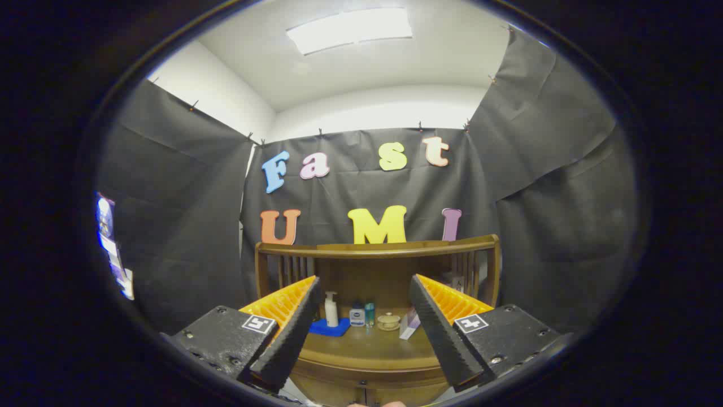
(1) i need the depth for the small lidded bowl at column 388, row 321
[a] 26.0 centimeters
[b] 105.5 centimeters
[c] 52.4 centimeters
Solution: c
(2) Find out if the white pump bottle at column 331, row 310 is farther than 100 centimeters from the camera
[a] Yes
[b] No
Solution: b
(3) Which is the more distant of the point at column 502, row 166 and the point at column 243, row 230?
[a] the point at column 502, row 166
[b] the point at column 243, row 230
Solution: b
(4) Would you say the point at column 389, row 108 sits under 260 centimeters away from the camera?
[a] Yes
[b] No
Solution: a
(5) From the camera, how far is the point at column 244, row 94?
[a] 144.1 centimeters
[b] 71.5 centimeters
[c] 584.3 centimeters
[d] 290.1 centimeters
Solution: a
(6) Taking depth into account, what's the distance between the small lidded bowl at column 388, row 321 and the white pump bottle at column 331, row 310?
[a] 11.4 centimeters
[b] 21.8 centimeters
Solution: b
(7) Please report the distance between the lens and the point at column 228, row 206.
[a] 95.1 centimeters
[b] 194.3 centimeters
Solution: a
